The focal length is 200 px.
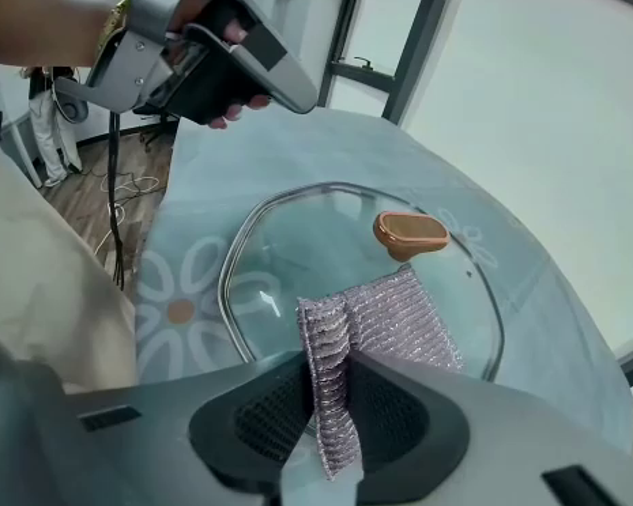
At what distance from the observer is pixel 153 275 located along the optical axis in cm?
15.8

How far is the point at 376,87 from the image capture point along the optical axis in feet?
3.644

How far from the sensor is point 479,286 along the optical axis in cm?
22.8

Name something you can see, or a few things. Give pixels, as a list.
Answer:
- silvery cloth [377,321]

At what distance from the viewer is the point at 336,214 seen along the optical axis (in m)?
0.261

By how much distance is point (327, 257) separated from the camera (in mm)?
212

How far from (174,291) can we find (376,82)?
1.587m

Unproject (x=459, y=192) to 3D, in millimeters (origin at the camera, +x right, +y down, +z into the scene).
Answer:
(345, -147, 421)

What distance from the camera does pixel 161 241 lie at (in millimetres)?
182

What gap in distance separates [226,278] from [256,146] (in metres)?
0.288

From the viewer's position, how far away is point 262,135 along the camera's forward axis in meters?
0.393

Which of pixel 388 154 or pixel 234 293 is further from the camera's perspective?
pixel 388 154

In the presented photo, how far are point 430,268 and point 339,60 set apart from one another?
2.037 meters

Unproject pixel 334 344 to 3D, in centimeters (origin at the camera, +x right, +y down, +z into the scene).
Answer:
(0.8, 4.5, 9.5)

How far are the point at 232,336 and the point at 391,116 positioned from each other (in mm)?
1346

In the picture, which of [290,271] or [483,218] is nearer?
[290,271]

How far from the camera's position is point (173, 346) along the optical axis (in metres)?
0.129

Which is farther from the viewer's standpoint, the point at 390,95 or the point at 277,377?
the point at 390,95
